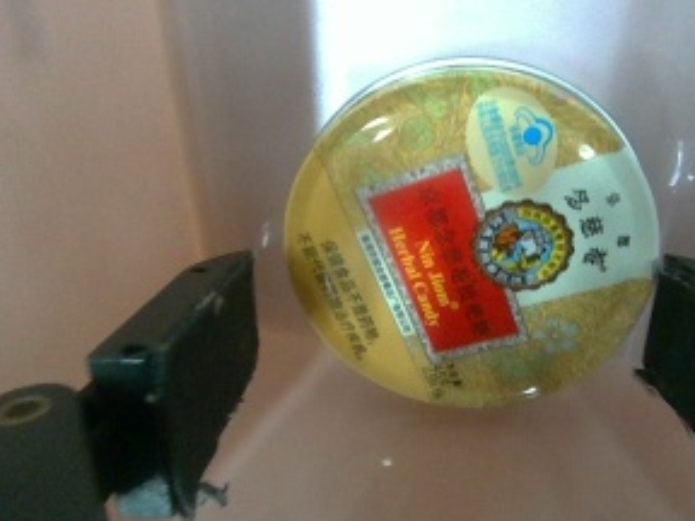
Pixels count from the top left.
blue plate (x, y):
can't see any blue plate
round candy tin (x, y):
(474, 230)
